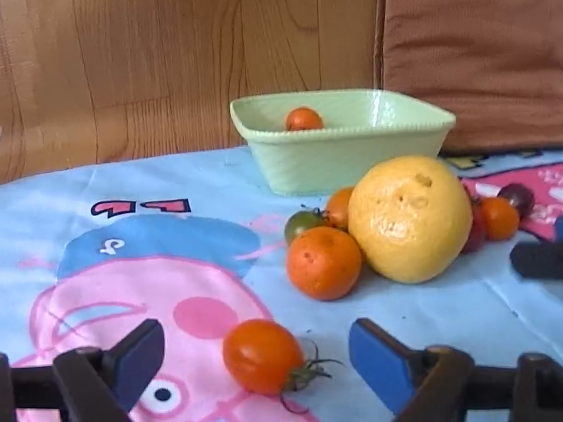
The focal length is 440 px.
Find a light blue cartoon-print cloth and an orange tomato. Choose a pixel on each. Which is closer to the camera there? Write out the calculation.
Light blue cartoon-print cloth: at (35, 268), depth ≈ 25.9 cm
Orange tomato: at (325, 258), depth ≈ 20.8 cm
Compare the depths: 20.8 < 25.9
Answer: orange tomato
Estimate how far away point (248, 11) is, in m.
0.44
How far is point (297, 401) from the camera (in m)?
0.17
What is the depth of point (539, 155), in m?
0.38
